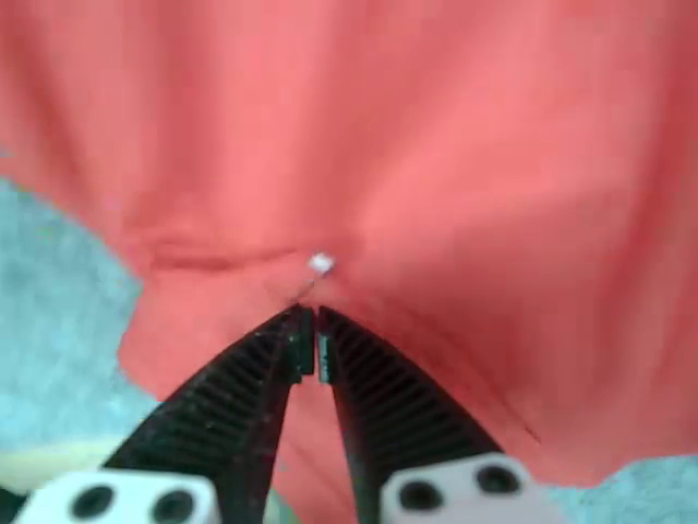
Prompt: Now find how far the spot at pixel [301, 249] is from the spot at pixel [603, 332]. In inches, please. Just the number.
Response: 3.2

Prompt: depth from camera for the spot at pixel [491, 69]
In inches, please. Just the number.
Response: 4.1

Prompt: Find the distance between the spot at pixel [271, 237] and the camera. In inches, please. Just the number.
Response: 4.9

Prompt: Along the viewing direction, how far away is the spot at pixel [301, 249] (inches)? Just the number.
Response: 5.0

